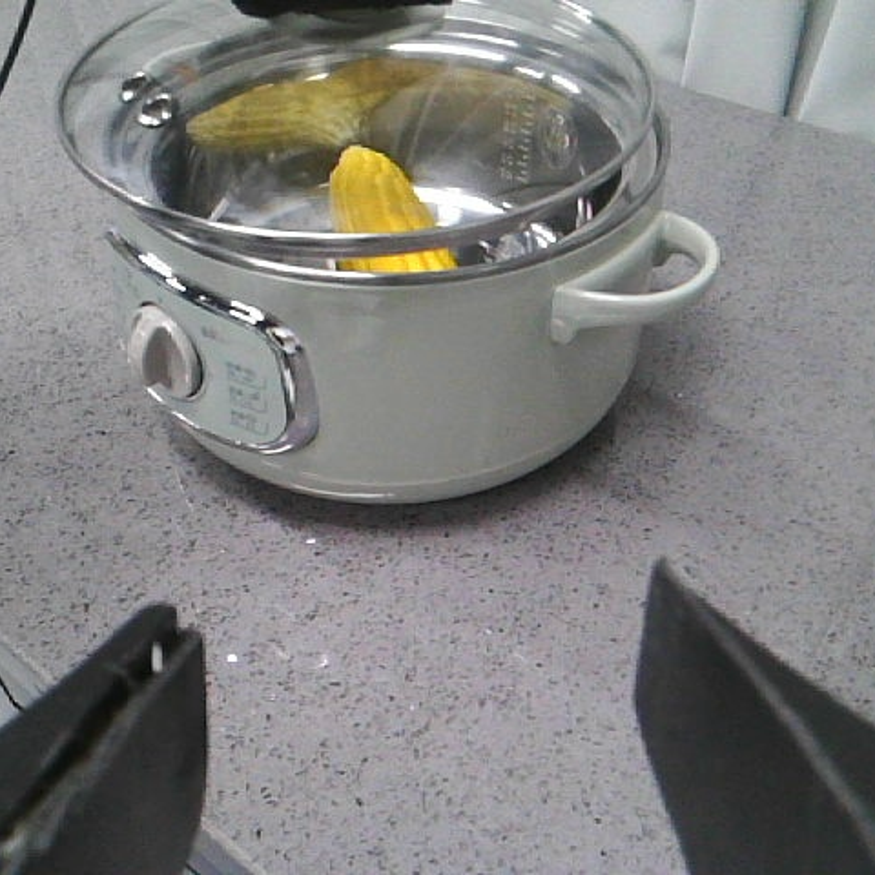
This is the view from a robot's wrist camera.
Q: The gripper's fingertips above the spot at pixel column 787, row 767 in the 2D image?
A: yes
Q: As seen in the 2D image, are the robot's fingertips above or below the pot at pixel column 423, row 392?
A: below
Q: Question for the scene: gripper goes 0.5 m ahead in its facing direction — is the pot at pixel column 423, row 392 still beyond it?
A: no
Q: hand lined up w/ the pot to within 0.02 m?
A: no
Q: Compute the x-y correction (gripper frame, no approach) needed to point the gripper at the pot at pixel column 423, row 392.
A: 0.005 m right and 0.038 m down
